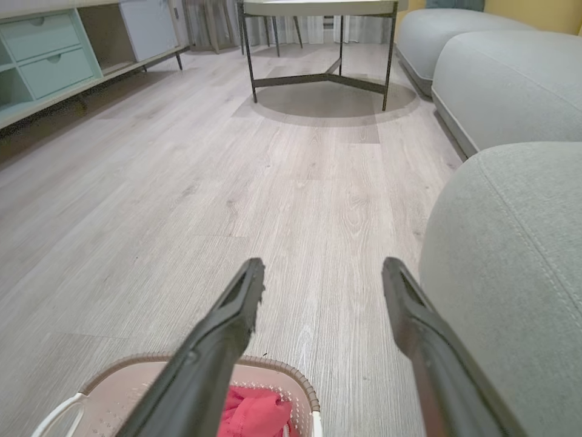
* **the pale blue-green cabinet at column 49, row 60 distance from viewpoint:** 1.4m.
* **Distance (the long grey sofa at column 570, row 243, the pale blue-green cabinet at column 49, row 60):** 2.0m.
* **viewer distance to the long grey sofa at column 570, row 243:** 0.2m.
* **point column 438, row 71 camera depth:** 1.3m.
